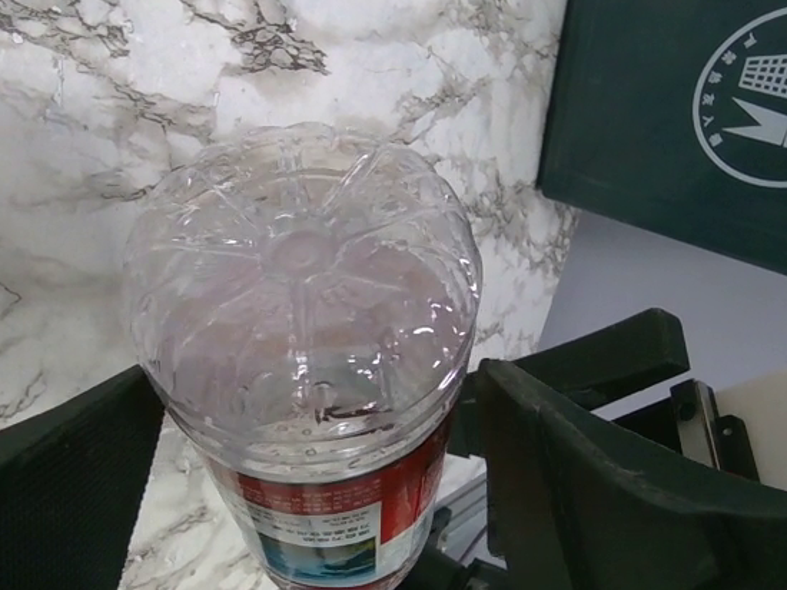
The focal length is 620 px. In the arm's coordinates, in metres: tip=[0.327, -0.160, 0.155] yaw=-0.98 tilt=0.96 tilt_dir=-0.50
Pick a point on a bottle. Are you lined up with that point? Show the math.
Bottle: pixel (304, 268)
Spot straight below the gripper: (17, 229)
Offset right in the image ≈ -0.009 m (measured in the arm's xy plane; from this camera angle, the point appears right of the landing spot)
Offset up in the image ≈ 0.031 m (measured in the arm's xy plane; from this camera angle, the point appears below the landing spot)
Image right, in the arm's axes = (cos(yaw), sin(yaw)) = (cos(-0.98), sin(-0.98)) = (0.557, -0.830)
Image up, in the arm's axes = (-sin(yaw), cos(yaw)) = (0.830, 0.557)
Move = offset right × image right + offset up × image up = -0.009 × (0.557, -0.830) + 0.031 × (0.830, 0.557) = (0.021, 0.025) m
Goal = tip + move = (0.327, -0.160) + (0.021, 0.025) = (0.348, -0.135) m
Distance to move = √(0.021² + 0.025²) = 0.033 m
Lined up (within 0.02 m)? 0.033 ≥ 0.02, so no
